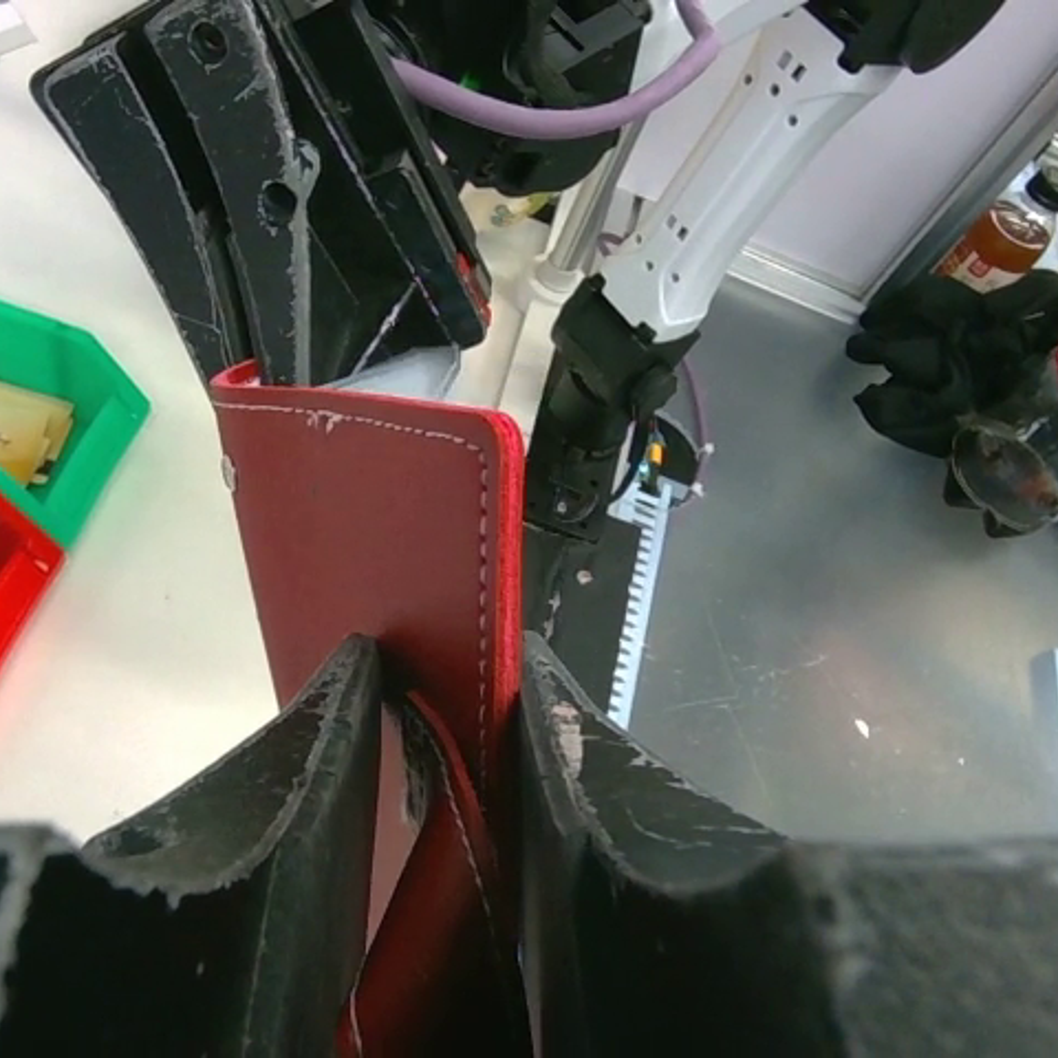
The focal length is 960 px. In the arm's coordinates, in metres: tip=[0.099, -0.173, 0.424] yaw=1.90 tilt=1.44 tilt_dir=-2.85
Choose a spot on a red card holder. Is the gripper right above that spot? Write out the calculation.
Red card holder: pixel (375, 519)
Where the gripper would land: (441, 651)
Gap right in the image ≈ -0.013 m
Gap up in the image ≈ 0.011 m
Image right, in the arm's axes = (cos(yaw), sin(yaw)) = (cos(1.90), sin(1.90)) = (-0.323, 0.946)
Image up, in the arm's axes = (-sin(yaw), cos(yaw)) = (-0.946, -0.323)
Move = gap right · image right + gap up · image up = -0.013 · (-0.323, 0.946) + 0.011 · (-0.946, -0.323) = (-0.006, -0.016) m
Target = tip + move = (0.099, -0.173) + (-0.006, -0.016) = (0.093, -0.189) m
Distance to move = √((-0.006)² + (-0.016)²) = 0.017 m
Lined up (within 0.02 m)? 0.017 < 0.02, so yes
